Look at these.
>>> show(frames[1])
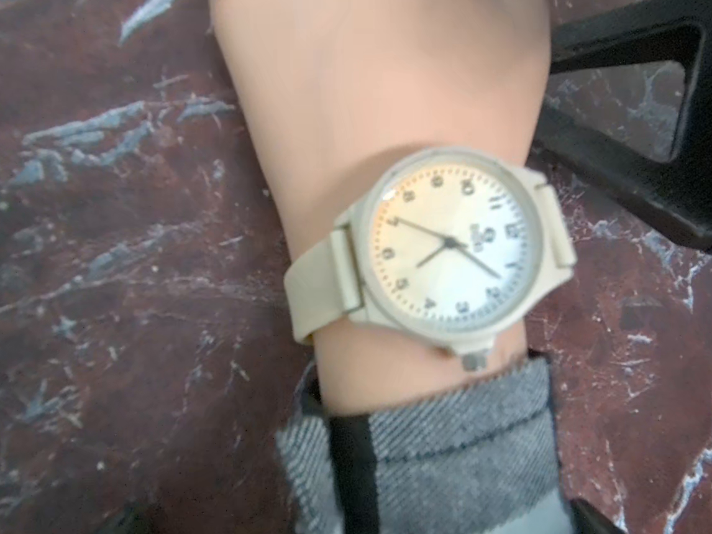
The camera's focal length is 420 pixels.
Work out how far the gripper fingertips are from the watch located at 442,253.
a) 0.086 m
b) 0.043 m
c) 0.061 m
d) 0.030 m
c
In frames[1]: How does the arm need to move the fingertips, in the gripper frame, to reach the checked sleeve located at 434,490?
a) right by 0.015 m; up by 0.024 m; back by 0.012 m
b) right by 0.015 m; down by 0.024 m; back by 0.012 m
a
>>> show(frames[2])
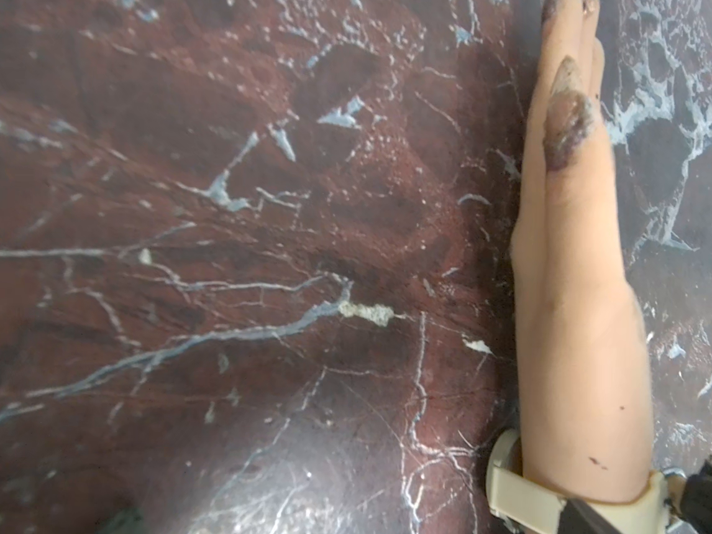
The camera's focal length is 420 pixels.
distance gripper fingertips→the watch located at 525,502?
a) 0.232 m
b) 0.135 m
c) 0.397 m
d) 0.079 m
d
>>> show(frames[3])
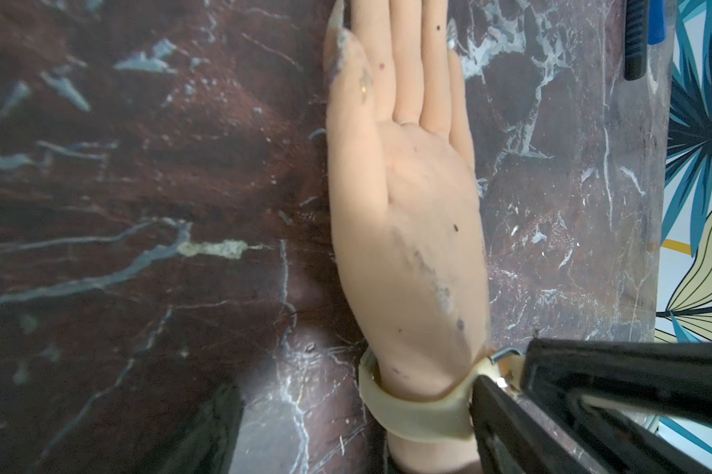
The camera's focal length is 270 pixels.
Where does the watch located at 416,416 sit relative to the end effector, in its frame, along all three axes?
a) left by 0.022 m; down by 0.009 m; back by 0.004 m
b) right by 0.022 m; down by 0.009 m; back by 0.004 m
b
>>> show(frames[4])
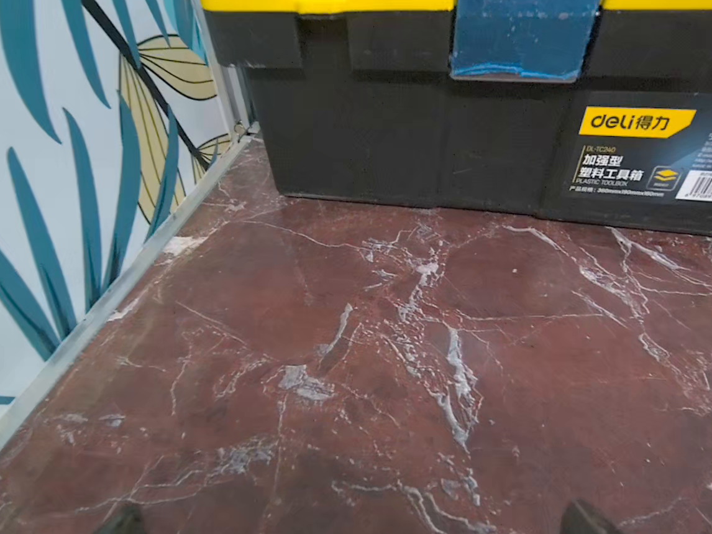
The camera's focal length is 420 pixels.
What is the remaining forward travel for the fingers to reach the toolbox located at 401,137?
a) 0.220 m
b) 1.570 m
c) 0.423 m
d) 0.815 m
a
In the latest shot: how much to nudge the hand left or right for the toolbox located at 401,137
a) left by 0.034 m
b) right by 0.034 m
b
